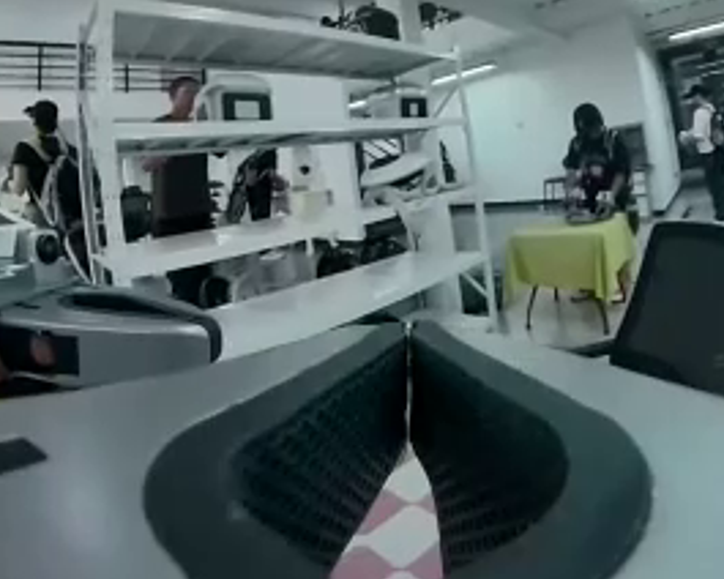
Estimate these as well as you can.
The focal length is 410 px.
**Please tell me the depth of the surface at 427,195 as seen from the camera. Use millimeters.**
around 2109 mm

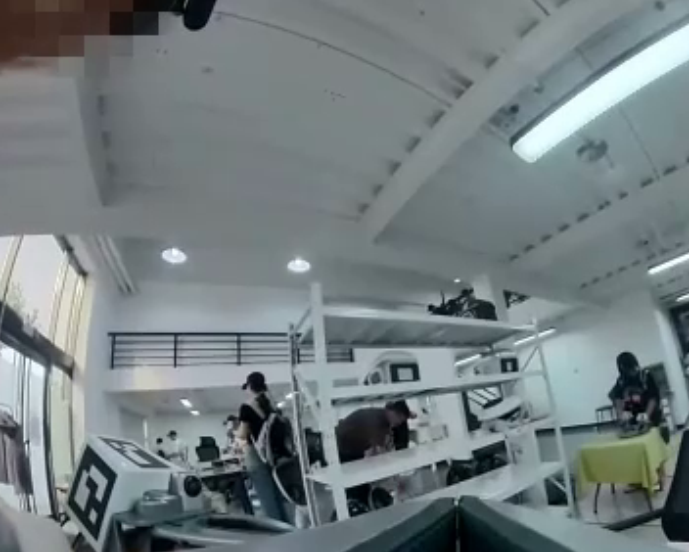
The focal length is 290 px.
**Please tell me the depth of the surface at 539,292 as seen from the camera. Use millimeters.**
around 3370 mm

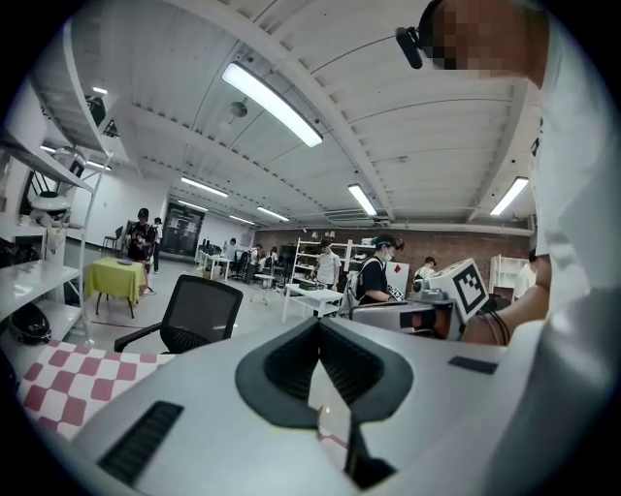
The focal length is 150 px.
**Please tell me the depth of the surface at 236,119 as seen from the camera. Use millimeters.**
around 1528 mm

